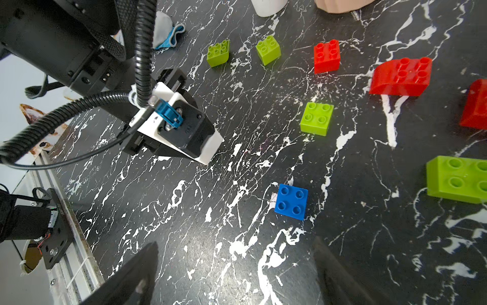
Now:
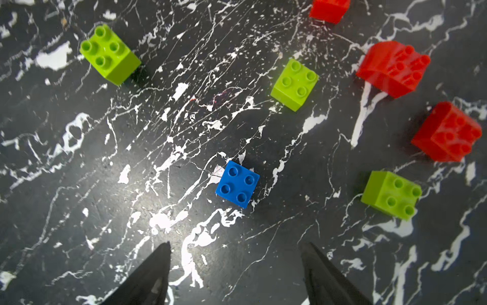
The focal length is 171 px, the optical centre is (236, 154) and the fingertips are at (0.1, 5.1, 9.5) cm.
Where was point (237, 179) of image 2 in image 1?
[289, 196]
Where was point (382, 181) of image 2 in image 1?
[437, 166]
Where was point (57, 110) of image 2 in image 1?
[168, 182]
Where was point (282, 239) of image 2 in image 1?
[351, 249]
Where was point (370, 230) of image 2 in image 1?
[459, 225]
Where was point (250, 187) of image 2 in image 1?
[301, 200]
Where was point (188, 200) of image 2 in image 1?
[255, 226]
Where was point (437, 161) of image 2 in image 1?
out of view
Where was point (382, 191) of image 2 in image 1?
[441, 176]
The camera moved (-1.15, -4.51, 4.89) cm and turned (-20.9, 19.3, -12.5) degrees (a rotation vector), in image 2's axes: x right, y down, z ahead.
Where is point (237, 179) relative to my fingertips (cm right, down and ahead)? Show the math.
In image 1: (289, 196)
Lens distortion: small
With the camera's turn undone = (289, 196) rotated by (20.9, -19.3, 12.5) degrees = (226, 136)
Disparity in y = 136 − 179 = -43 px
Pixels from centre = 136 − 154 = -18 px
Depth = (focal length × move down − pixels from centre × move ahead) / disparity = (171 × (-4.51) − (-18) × 4.89) / (-43) = (-771.21 − (-88.02)) / (-43) = -683.19 / (-43) = 15.9 cm
Right of the camera ≈ 0.0 cm
Down from the camera ≈ 2.1 cm
Offset = (right, down, depth) − fingertips = (0.0, 2.1, 15.9) − (0.1, 5.1, 9.5) = (-0.1, -3.0, 6.4) cm
Would the fingertips close on that exact spot? no
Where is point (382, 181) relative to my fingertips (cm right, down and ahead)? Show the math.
In image 1: (437, 166)
Lens distortion: small
With the camera's turn undone = (437, 166) rotated by (20.9, -19.3, 12.5) degrees = (337, 135)
Disparity in y = 135 − 181 = -46 px
Pixels from centre = 135 − 154 = -19 px
Depth = (focal length × move down − pixels from centre × move ahead) / disparity = (171 × (-4.51) − (-19) × 4.89) / (-46) = (-771.21 − (-92.91)) / (-46) = -678.3 / (-46) = 14.7 cm
Right of the camera = (x − centre x) × depth / focal length = (382 − 236) × 14.7 / 171 = 12.6 cm
Down from the camera = (y − centre y) × depth / focal length = (181 − 154) × 14.7 / 171 = 2.3 cm
Offset = (right, down, depth) − fingertips = (12.6, 2.3, 14.7) − (0.1, 5.1, 9.5) = (12.5, -2.8, 5.2) cm
Would the fingertips close on that exact spot? no
